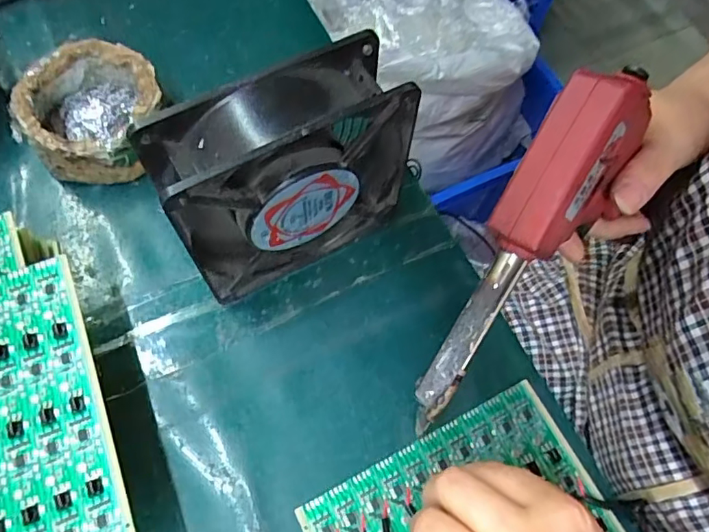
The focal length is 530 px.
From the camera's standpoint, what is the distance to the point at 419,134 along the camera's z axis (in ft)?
2.863

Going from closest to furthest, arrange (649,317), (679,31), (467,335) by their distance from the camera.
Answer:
(467,335) → (649,317) → (679,31)

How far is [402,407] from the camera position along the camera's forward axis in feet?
0.944

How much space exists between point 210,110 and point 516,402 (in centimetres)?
21.7

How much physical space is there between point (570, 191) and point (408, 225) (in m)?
0.126

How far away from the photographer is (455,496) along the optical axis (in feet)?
0.698

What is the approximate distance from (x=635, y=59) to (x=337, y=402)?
151.0 cm

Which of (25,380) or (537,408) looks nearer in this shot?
(25,380)

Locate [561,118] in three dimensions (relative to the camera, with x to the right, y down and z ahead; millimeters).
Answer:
(89, -63, 226)

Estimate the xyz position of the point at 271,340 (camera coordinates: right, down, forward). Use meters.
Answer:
(-0.047, 0.042, 0.299)

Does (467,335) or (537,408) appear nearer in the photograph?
(467,335)

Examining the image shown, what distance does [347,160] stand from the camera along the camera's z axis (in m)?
0.249

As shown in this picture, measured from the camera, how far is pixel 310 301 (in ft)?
1.014

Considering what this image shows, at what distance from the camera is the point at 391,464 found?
0.904 feet

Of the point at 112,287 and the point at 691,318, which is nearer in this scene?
the point at 691,318

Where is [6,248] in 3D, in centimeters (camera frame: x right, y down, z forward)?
(-18.1, -0.9, 27.4)

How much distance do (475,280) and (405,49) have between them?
1.935 feet

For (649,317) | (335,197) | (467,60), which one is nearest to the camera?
(335,197)

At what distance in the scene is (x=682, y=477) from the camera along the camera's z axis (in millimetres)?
322

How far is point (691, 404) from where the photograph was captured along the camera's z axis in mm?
256

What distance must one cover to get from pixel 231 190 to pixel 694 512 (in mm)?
326

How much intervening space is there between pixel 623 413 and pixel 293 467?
23.1cm

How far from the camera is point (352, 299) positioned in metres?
0.310
